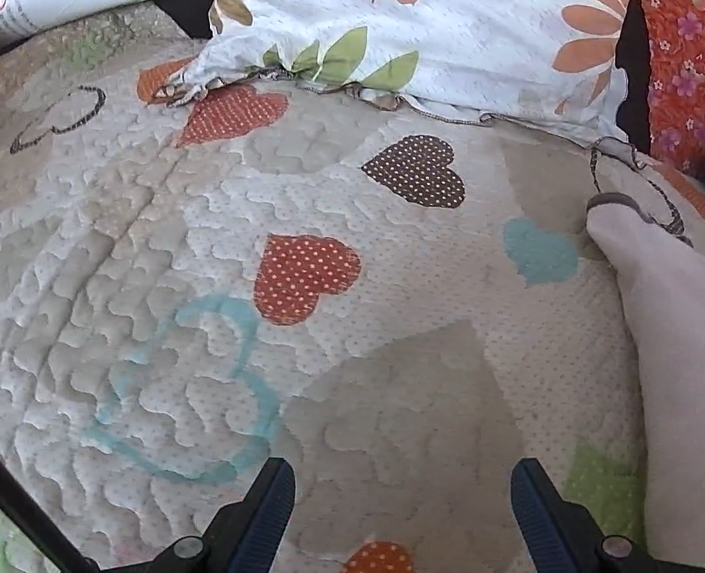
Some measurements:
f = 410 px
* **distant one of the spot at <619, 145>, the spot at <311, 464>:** the spot at <619, 145>
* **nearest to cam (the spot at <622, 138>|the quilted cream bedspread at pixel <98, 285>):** the quilted cream bedspread at pixel <98, 285>
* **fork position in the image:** no fork in this image
